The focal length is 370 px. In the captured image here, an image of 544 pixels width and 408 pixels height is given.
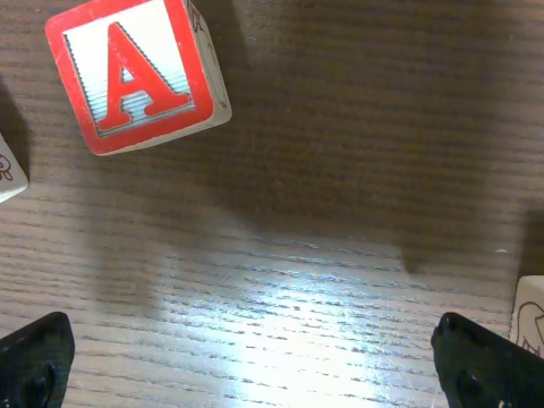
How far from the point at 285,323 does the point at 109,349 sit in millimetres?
62

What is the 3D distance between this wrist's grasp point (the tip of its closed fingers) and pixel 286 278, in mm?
27

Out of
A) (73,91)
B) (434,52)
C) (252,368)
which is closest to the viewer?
(73,91)

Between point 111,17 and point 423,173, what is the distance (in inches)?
3.53

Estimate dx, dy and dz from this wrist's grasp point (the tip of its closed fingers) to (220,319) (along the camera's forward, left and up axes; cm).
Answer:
(2.5, 1.0, -0.4)

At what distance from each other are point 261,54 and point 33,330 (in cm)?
8.9

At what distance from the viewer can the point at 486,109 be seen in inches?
4.14

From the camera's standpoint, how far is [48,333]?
0.269 feet

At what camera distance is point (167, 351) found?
0.405 feet

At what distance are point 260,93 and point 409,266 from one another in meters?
0.069

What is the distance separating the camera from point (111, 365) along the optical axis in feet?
0.410

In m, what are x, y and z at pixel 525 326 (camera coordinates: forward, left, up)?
(0.109, -0.072, -0.035)

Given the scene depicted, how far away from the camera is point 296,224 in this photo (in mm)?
113

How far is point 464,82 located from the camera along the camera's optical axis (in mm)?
104

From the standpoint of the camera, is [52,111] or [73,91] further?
[52,111]

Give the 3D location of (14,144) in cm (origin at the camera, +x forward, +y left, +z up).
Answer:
(10.9, 8.1, 1.9)

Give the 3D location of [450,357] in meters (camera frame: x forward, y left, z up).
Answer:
(0.091, -0.043, -0.037)

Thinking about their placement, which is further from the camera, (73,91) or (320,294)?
(320,294)

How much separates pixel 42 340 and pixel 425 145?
11.0 cm

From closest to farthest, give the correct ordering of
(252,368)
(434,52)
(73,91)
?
(73,91), (434,52), (252,368)

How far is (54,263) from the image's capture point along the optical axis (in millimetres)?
117

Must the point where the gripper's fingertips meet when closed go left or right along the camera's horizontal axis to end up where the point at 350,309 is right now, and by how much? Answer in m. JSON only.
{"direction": "right", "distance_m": 0.032}

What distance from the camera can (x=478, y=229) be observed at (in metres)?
0.112

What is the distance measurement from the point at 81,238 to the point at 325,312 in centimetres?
8.3

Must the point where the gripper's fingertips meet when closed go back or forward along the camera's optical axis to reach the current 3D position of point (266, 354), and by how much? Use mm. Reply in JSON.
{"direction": "forward", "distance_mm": 28}

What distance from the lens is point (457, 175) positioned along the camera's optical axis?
0.109 m

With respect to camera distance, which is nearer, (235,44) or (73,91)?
(73,91)
